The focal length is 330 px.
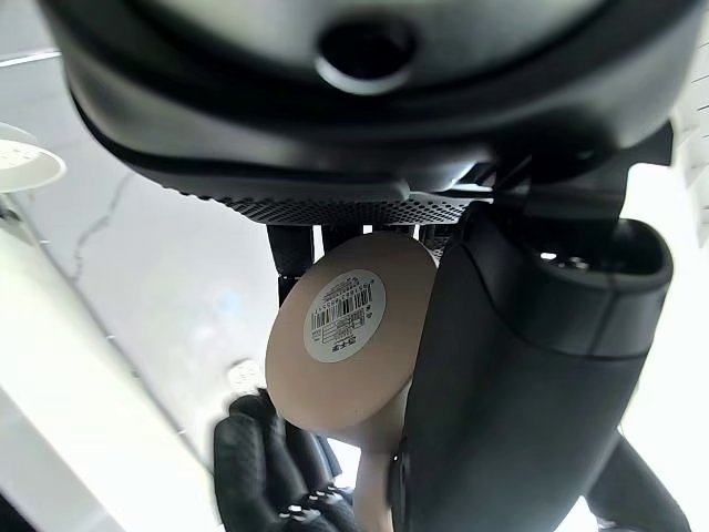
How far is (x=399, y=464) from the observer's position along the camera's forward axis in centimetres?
9.4

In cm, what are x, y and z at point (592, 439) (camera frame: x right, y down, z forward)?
(4.3, 3.1, 6.5)

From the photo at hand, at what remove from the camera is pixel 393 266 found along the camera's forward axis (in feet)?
0.38

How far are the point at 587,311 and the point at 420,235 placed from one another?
85mm

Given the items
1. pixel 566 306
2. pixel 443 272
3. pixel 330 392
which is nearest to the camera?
pixel 566 306

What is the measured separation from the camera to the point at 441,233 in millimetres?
133

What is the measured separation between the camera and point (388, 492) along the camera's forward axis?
9.7cm

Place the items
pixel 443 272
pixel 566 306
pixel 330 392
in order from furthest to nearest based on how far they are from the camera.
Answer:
pixel 330 392, pixel 443 272, pixel 566 306

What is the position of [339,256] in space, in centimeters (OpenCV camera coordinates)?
(-1.2, -0.9, 13.1)

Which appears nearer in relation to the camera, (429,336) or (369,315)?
(429,336)

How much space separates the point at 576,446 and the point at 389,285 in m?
0.07

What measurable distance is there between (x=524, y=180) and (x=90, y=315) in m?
0.73

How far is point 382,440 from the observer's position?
9.7cm

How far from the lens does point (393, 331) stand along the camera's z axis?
0.10m

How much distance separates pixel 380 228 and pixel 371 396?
63mm

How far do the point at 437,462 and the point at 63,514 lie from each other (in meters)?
0.33

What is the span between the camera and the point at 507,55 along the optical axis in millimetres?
46

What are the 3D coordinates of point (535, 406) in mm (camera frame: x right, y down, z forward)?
(32, 24, 64)

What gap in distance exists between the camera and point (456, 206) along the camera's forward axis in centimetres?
9.9

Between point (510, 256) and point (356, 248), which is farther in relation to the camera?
point (356, 248)

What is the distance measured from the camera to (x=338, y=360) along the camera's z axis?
10.7 centimetres

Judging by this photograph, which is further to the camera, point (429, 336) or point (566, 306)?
point (429, 336)

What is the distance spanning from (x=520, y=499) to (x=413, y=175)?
70 mm
